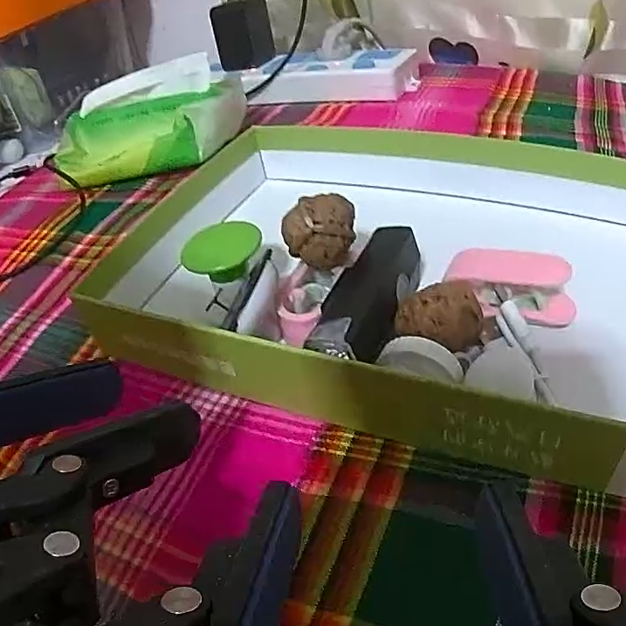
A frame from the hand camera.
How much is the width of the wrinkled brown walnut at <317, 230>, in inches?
Probably around 1.0 inches.
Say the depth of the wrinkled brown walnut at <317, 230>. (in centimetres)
Depth: 18.4 centimetres.
